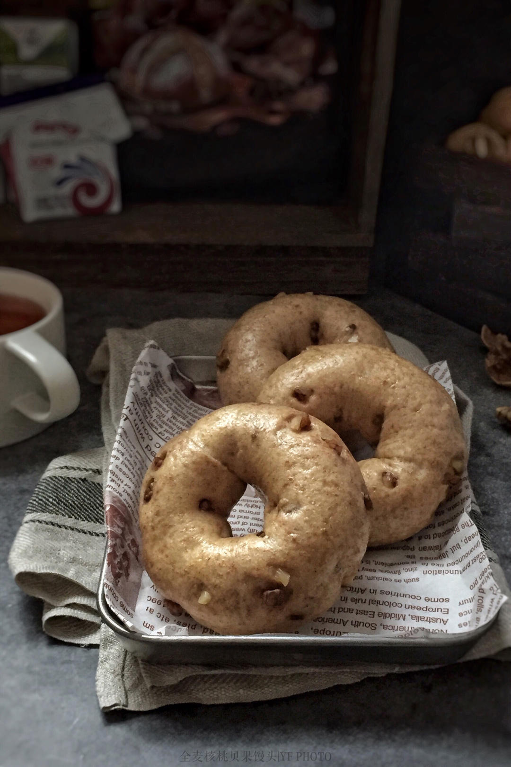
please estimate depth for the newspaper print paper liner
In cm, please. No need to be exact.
Roughly 52 centimeters.
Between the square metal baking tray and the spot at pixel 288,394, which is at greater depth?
The spot at pixel 288,394 is further.
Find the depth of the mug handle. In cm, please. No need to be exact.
Approximately 58 centimeters.
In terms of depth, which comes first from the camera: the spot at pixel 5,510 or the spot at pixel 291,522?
The spot at pixel 291,522 is nearer.
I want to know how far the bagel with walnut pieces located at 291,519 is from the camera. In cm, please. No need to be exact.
48 centimeters from the camera.
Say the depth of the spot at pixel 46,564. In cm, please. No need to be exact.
I'd estimate 53 centimeters.
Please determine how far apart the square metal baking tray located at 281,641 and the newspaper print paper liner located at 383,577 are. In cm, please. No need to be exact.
I'd say 8 centimeters.
